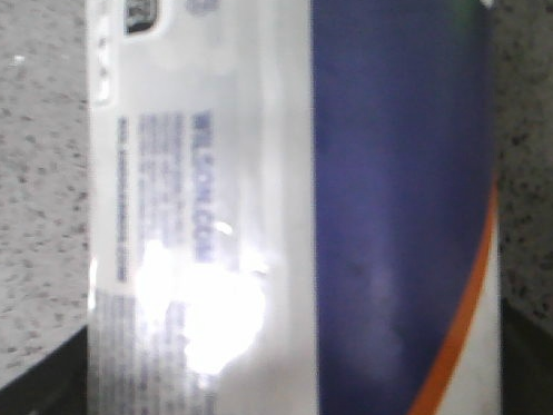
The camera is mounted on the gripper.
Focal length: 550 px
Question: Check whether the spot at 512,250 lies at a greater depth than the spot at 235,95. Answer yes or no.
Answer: yes

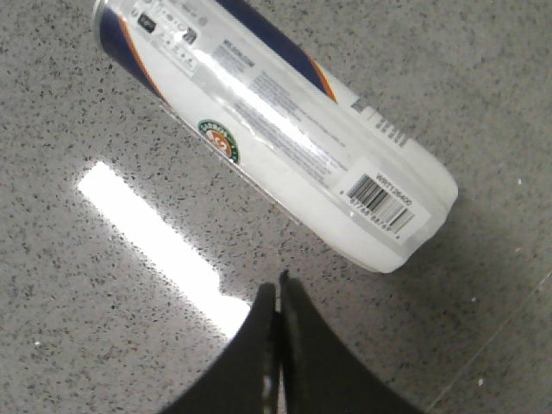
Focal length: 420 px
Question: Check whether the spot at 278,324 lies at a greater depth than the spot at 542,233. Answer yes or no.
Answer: no

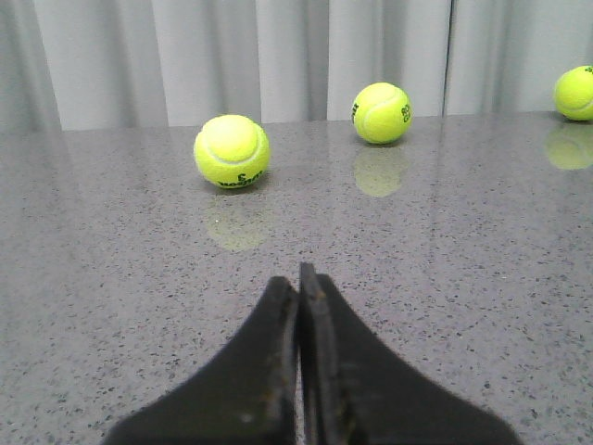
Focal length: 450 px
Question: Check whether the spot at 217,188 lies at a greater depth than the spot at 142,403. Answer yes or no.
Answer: yes

